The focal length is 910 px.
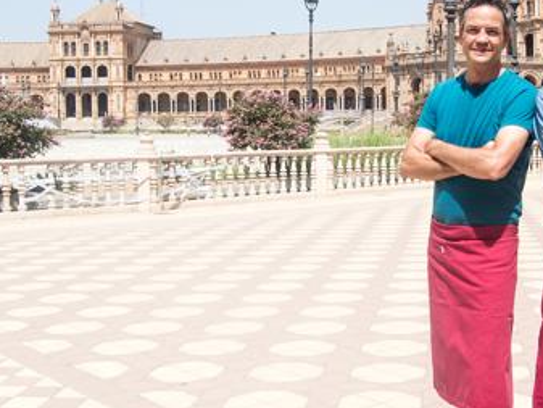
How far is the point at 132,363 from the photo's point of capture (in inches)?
250

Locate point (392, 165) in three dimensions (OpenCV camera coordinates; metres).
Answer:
(2.91, -0.93, 21.84)

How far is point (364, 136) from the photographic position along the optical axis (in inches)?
1101

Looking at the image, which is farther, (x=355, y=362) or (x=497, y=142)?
(x=355, y=362)

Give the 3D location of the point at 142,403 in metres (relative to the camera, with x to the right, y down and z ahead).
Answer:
(-0.77, 1.20, 5.44)

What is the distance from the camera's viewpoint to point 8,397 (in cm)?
560

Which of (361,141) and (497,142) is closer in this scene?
(497,142)

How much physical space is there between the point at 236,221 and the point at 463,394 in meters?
11.8

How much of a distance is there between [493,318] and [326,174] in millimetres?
16287

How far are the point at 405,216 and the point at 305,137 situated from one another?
1042 centimetres

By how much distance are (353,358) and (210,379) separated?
3.53 ft

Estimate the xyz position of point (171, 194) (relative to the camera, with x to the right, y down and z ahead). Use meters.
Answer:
(-1.97, -0.19, 17.88)

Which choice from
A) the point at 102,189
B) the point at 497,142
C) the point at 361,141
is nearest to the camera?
the point at 497,142

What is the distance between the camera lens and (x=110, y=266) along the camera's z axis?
10.7 metres

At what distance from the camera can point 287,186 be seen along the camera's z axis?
1989 cm

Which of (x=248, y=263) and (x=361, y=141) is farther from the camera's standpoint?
(x=361, y=141)

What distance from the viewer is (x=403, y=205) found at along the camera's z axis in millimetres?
18236

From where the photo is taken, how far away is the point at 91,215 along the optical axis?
16.5 m

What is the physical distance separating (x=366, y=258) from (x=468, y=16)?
24.2ft

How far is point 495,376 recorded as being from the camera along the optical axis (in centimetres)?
367

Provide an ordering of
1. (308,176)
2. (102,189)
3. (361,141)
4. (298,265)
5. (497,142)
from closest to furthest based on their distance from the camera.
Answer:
(497,142) < (298,265) < (102,189) < (308,176) < (361,141)

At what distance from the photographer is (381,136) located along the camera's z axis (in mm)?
27136

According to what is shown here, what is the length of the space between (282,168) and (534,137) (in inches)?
623
